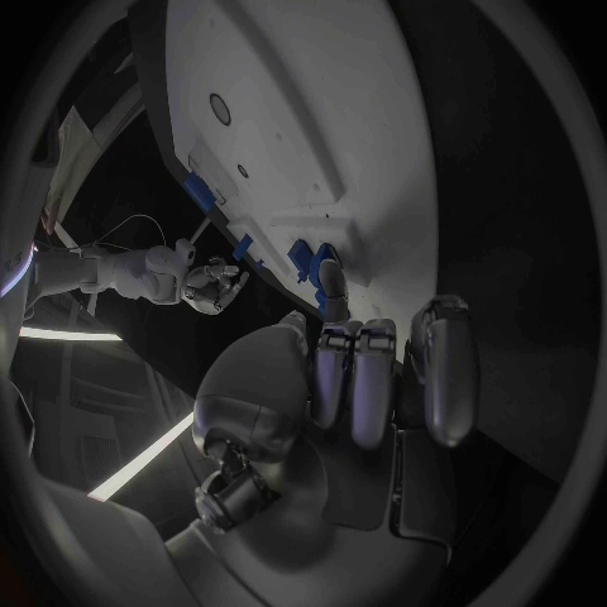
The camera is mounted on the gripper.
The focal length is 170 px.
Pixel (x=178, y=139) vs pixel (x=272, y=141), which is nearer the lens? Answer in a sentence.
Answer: Pixel (x=272, y=141) is nearer the lens.
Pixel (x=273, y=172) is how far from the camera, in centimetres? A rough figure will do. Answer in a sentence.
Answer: Pixel (x=273, y=172) sits about 11cm away.
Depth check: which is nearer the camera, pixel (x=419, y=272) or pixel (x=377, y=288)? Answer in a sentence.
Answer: The closer one is pixel (x=419, y=272).
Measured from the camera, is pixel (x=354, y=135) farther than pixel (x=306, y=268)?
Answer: No.
